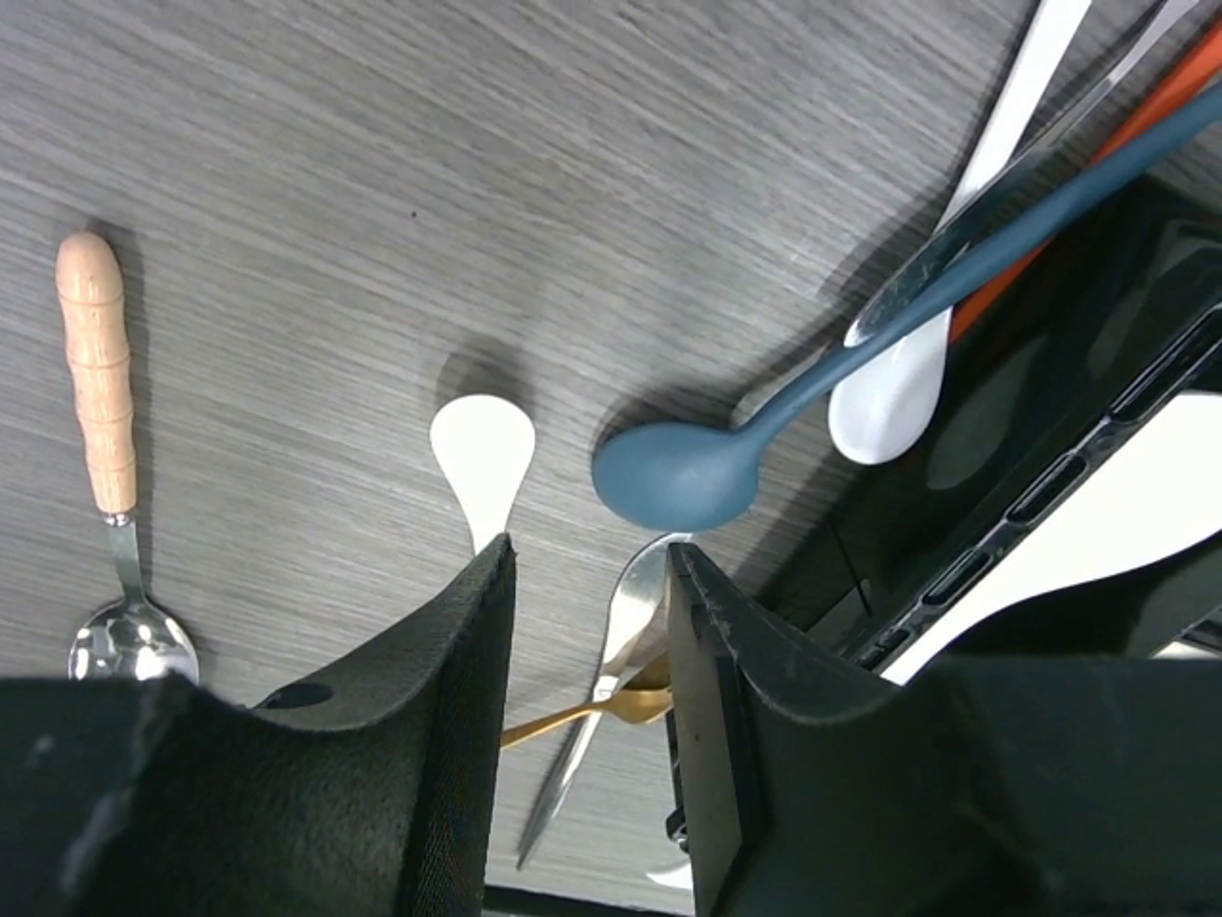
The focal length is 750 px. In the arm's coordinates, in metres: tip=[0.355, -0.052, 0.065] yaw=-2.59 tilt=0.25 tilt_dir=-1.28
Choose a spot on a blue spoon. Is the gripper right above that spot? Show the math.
Blue spoon: pixel (663, 476)
Spot straight below the gripper: (584, 412)
Gap right in the image: about 0.020 m
Gap up in the image: about -0.012 m
Image right, in the arm's axes = (cos(yaw), sin(yaw)) = (cos(-2.59), sin(-2.59)) = (-0.852, -0.524)
Image up, in the arm's axes = (-sin(yaw), cos(yaw)) = (0.524, -0.852)
Move = gap right * image right + gap up * image up = 0.020 * (-0.852, -0.524) + (-0.012) * (0.524, -0.852) = (-0.023, 0.000) m
Target = tip + move = (0.355, -0.052) + (-0.023, 0.000) = (0.332, -0.052) m
Distance to move = sqrt((-0.023)^2 + 0.000^2) = 0.023 m
Lined up (within 0.02 m)? 0.023 >= 0.02, so no
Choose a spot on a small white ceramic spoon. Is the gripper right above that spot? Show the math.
Small white ceramic spoon: pixel (482, 434)
Spot straight below the gripper: (584, 412)
Gap right in the image: about -0.025 m
Gap up in the image: about 0.001 m
Image right, in the arm's axes = (cos(yaw), sin(yaw)) = (cos(-2.59), sin(-2.59)) = (-0.852, -0.524)
Image up, in the arm's axes = (-sin(yaw), cos(yaw)) = (0.524, -0.852)
Move = gap right * image right + gap up * image up = -0.025 * (-0.852, -0.524) + 0.001 * (0.524, -0.852) = (0.022, 0.012) m
Target = tip + move = (0.355, -0.052) + (0.022, 0.012) = (0.377, -0.040) m
Distance to move = sqrt(0.022^2 + 0.012^2) = 0.025 m
Lined up (within 0.02 m)? 0.025 >= 0.02, so no
